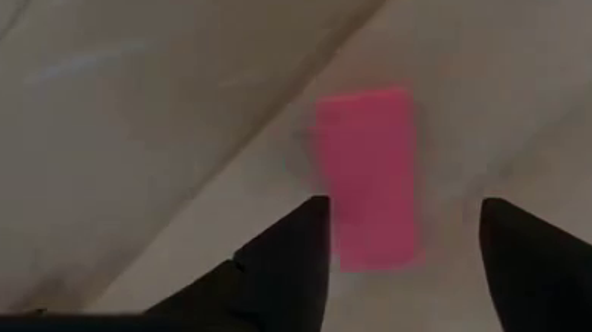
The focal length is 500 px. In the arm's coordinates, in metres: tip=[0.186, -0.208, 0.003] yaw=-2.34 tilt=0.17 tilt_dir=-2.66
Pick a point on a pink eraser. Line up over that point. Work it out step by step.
Pink eraser: at (368, 177)
Going straight down, the gripper lands at: (403, 199)
Gap right in the picture ~ -0.009 m
Gap up in the picture ~ 0.007 m
Picture right, in the arm's axes = (cos(yaw), sin(yaw)) = (cos(-2.34), sin(-2.34)) = (-0.696, -0.718)
Picture up, in the arm's axes = (-sin(yaw), cos(yaw)) = (0.718, -0.696)
Move = gap right * picture right + gap up * picture up = -0.009 * (-0.696, -0.718) + 0.007 * (0.718, -0.696) = (0.011, 0.002) m
New position = tip + move = (0.186, -0.208) + (0.011, 0.002) = (0.197, -0.206) m
Length of the move = sqrt(0.011**2 + 0.002**2) = 0.011 m
Lined up before the move (within 0.02 m)? 0.011 < 0.02, so yes
